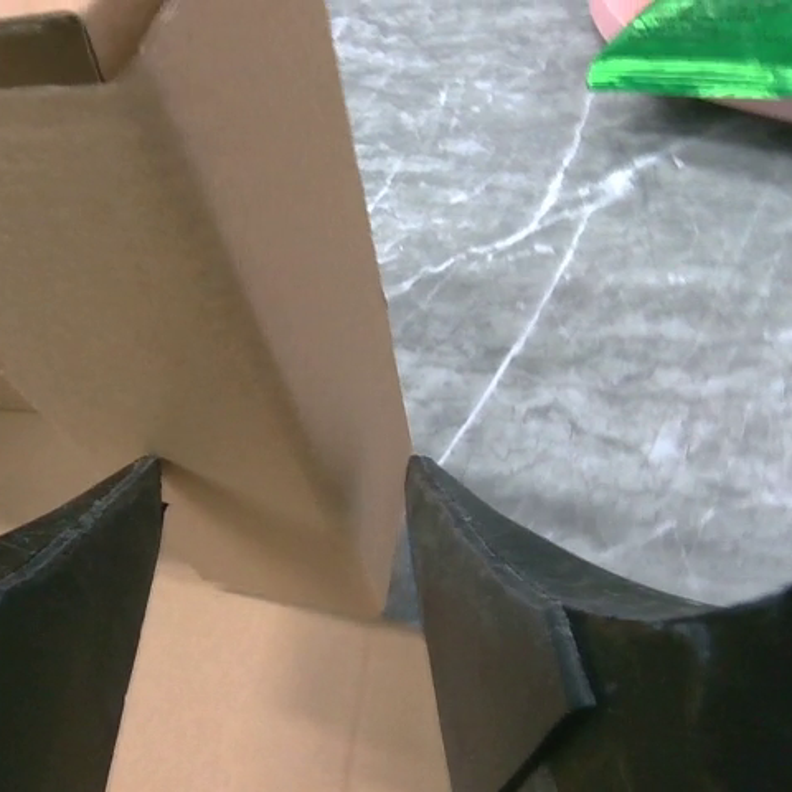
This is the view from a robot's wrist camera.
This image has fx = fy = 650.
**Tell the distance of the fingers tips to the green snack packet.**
The distance separating the green snack packet from the fingertips is 10.4 inches.

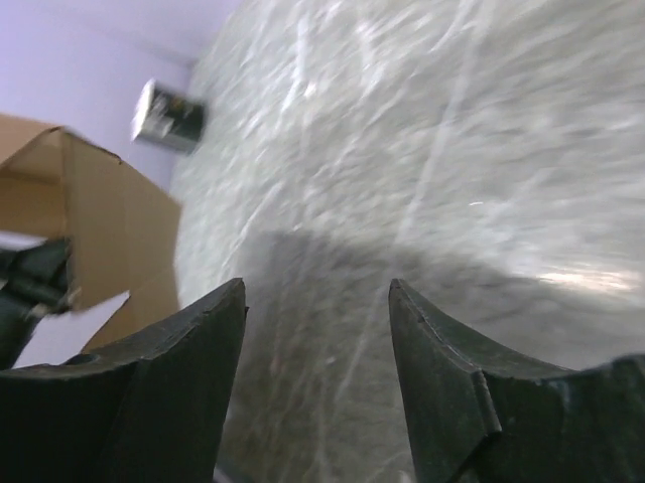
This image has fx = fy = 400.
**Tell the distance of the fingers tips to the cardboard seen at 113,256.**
The distance separating the cardboard from the fingertips is 4.8 inches.

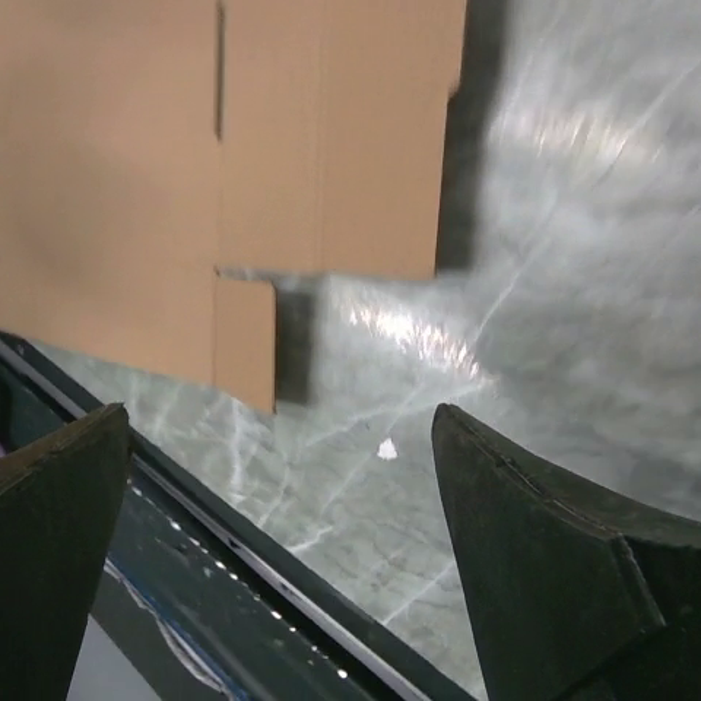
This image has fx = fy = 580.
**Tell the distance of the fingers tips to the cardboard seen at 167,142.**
The distance separating the cardboard seen at 167,142 from the fingertips is 8.0 inches.

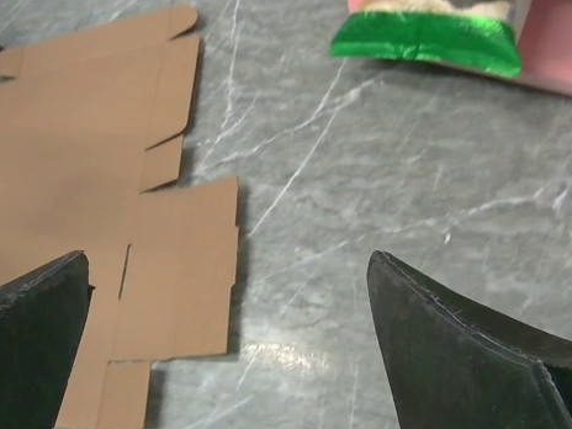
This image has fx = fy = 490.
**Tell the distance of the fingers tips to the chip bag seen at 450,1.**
The distance separating the chip bag seen at 450,1 from the fingertips is 14.0 inches.

